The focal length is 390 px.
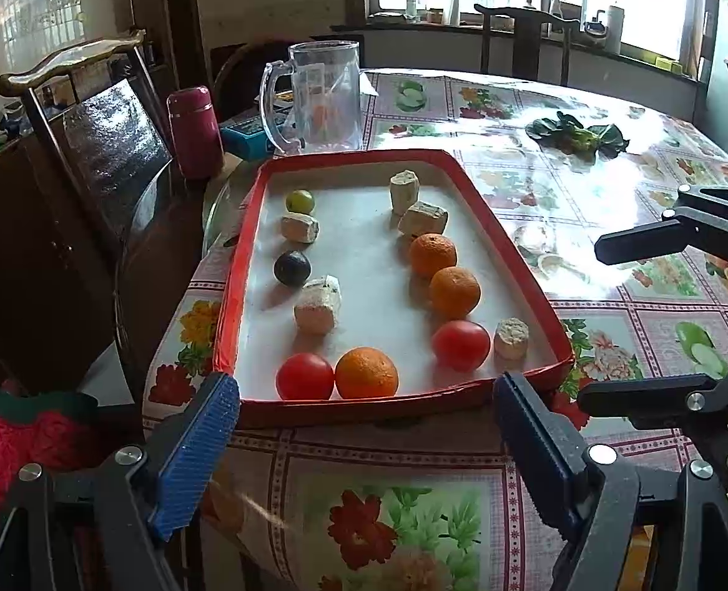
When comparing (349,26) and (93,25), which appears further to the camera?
(349,26)

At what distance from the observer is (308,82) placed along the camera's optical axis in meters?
0.366

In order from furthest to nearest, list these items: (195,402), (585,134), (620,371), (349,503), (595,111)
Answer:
(595,111)
(585,134)
(620,371)
(349,503)
(195,402)

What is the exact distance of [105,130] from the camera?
21.21 inches

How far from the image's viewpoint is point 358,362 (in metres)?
0.198

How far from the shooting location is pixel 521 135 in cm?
50.4

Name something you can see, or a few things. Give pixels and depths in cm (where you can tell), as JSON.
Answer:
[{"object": "small green fruit", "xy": [299, 201], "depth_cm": 34.8}, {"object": "maroon flask", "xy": [194, 130], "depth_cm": 46.4}, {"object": "wooden chair", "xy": [91, 125], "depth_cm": 51.1}, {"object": "red tray", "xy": [384, 407], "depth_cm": 18.7}, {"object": "clear glass pitcher", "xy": [321, 97]}, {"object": "dark round fruit", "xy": [292, 267], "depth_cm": 27.8}]

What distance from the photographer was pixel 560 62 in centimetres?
129.9

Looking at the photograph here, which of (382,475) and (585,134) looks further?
(585,134)

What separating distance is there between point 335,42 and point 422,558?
18.96 inches

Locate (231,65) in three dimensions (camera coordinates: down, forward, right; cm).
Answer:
(-114.7, 160.4, -67.0)

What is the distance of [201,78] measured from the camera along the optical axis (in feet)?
5.053

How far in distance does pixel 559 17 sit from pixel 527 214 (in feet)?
5.390

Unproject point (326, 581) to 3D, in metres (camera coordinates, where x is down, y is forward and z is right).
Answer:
(0.152, 0.161, -0.019)

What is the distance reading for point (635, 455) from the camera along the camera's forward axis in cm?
17.3

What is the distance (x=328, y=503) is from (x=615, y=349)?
0.215 m

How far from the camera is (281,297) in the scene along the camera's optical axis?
279 millimetres

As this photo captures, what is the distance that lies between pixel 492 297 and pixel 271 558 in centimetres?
22.9
